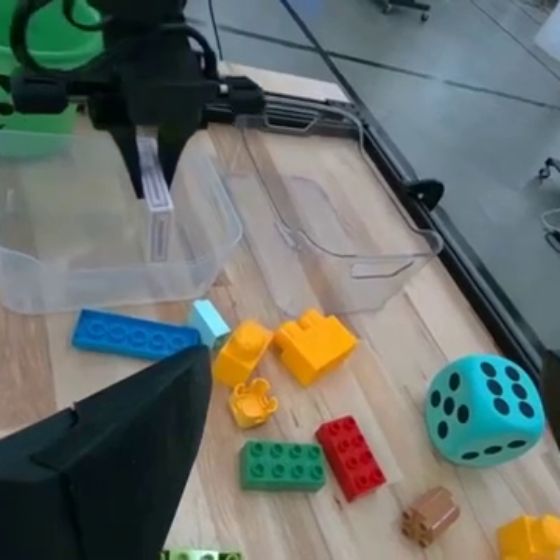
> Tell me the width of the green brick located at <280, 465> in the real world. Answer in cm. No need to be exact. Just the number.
4
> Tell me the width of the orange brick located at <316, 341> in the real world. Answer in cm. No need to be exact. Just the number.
7
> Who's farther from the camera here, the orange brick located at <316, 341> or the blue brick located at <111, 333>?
orange brick
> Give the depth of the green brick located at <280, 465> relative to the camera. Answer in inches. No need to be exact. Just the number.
15
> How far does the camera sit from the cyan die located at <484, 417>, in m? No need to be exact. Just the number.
0.44
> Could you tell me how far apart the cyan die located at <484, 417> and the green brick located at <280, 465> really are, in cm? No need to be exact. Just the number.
18
